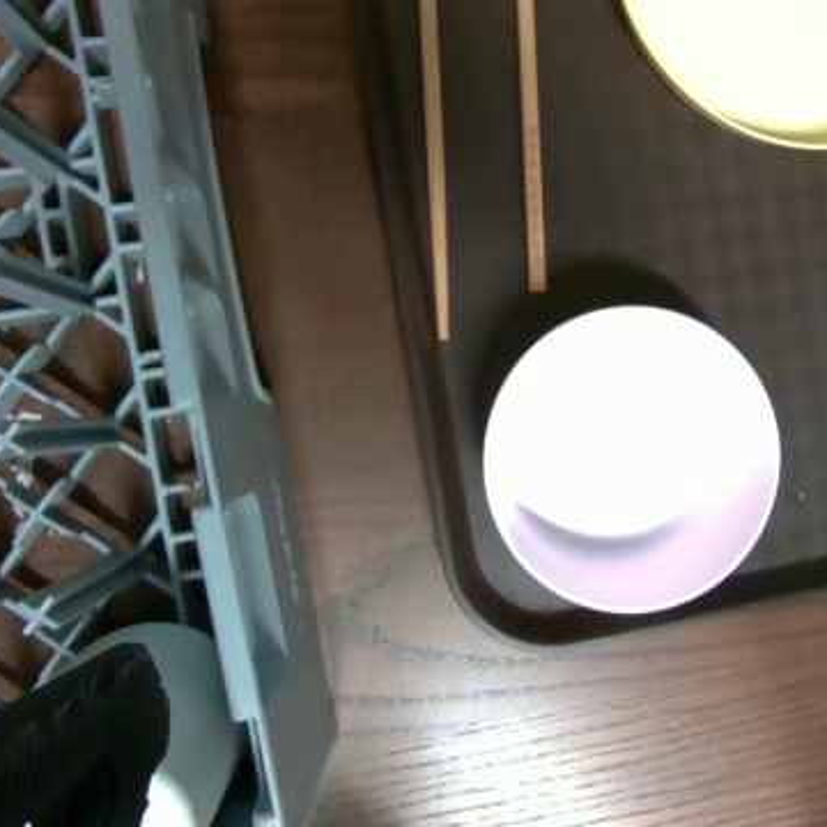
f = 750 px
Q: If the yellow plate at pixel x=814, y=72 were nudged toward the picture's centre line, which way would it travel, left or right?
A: Left
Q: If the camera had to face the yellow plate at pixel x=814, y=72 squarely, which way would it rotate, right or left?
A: Right
